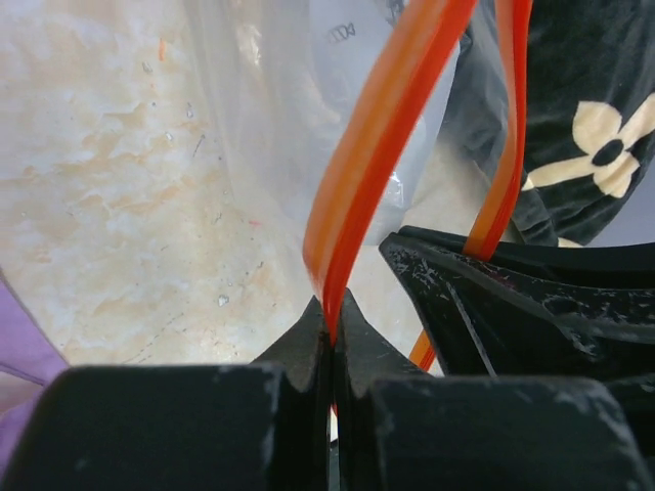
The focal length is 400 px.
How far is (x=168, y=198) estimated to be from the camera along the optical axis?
0.942 feet

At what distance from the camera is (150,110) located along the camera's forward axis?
0.28 metres

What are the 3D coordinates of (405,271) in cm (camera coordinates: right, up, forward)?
(3.1, -1.1, 17.2)

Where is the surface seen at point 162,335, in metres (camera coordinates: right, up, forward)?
(-0.123, -0.064, 0.288)

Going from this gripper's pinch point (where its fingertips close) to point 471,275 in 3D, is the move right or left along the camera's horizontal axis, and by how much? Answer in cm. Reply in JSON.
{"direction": "right", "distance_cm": 5.0}

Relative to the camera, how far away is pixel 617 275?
0.13m

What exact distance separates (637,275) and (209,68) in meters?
0.30

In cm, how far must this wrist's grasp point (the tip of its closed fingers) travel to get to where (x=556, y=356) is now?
7.7

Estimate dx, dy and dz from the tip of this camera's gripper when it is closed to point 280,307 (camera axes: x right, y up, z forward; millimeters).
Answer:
(-46, -34, 201)

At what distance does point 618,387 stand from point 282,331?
0.27m

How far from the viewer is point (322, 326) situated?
0.10m

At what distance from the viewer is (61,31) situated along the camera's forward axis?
24.3 cm

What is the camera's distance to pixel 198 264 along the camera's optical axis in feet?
0.99

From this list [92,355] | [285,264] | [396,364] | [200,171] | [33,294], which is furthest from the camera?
[285,264]

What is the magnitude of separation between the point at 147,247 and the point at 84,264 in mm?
40

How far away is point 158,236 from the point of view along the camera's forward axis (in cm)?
28.3

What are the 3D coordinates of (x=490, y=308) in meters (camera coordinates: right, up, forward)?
(0.057, -0.023, 0.144)

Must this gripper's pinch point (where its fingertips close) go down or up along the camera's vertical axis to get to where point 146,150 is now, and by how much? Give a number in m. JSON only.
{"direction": "up", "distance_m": 0.086}

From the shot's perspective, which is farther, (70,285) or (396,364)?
(70,285)

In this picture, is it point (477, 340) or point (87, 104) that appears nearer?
point (477, 340)

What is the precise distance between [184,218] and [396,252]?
0.610 feet

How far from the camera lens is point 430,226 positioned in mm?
478

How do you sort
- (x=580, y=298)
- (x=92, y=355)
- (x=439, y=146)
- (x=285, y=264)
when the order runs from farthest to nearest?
(x=439, y=146) → (x=285, y=264) → (x=92, y=355) → (x=580, y=298)

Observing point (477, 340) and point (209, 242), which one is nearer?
point (477, 340)

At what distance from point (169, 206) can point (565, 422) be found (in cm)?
29.4

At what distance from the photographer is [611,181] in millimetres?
451
